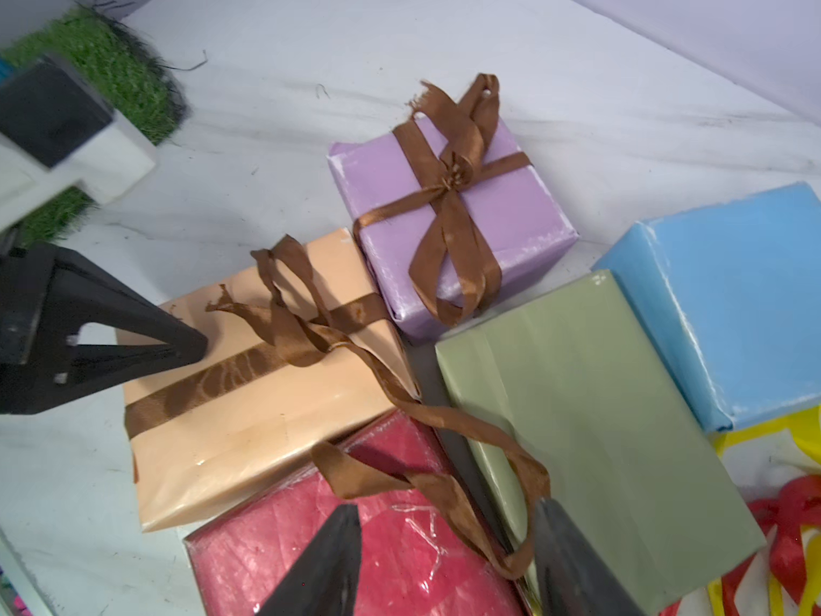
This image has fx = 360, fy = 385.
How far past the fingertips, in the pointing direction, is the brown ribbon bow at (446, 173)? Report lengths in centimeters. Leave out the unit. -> 20.3
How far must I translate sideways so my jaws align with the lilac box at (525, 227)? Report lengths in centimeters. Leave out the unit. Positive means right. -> 5.4
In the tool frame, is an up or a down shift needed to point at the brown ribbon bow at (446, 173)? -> up
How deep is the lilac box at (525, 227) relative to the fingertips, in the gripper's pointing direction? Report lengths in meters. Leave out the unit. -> 0.181
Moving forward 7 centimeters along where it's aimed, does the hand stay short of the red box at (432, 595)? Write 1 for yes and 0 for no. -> 0
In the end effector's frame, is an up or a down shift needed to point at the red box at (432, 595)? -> down
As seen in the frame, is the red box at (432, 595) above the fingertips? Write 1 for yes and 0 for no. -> 0
